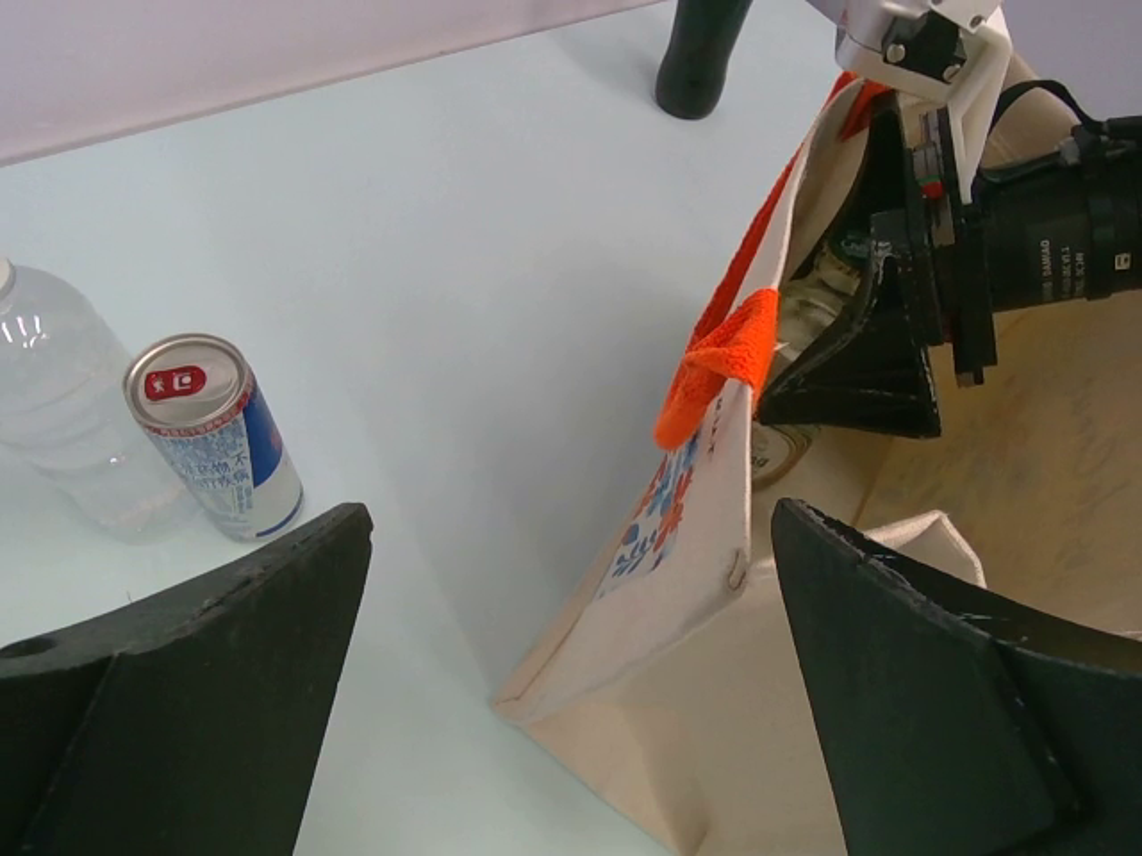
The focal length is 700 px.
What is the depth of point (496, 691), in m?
0.382
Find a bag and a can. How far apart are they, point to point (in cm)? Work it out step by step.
Bag: at (664, 687), depth: about 37.0 cm
Can: at (191, 391), depth: about 30.6 cm
Offset in the image plane: about 26.6 cm
Depth offset = 37.0 - 30.6 = 6.4 cm
Distance = sqrt(offset in the image plane^2 + depth offset^2) = sqrt(26.6^2 + 6.4^2) = 27.4 cm
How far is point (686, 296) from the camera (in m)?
0.550
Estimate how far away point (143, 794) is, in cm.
7.3
